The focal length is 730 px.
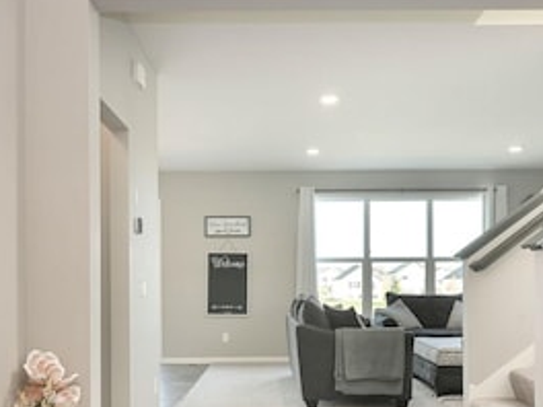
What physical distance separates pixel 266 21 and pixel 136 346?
206 centimetres

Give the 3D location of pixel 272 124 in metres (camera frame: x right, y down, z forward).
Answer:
(0.01, -0.76, 7.37)

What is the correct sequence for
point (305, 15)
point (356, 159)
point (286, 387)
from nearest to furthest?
1. point (305, 15)
2. point (286, 387)
3. point (356, 159)

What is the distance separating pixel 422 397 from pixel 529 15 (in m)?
3.62

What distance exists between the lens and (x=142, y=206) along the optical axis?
489 centimetres

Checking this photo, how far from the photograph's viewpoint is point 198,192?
10.2 meters

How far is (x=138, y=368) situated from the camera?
4490 millimetres

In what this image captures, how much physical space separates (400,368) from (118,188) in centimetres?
297

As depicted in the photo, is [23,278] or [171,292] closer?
[23,278]

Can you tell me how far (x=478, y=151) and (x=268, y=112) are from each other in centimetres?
305

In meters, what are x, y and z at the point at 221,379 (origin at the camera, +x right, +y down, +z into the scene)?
(-0.57, 1.98, 8.08)

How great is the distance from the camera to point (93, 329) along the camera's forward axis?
3.08 meters

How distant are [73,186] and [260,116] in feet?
13.4

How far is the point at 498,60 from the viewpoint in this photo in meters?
5.39

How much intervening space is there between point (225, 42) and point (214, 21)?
22.4 inches

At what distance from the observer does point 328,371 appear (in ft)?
20.2

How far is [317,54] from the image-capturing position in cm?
525

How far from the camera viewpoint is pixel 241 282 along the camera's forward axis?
32.9 feet

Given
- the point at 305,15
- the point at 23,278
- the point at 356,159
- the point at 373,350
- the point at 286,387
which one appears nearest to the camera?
the point at 23,278

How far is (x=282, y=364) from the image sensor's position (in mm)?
9574

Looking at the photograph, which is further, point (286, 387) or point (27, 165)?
point (286, 387)

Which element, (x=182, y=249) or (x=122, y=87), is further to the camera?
(x=182, y=249)

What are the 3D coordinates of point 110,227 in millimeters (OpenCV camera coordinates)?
(-988, 153, 4509)
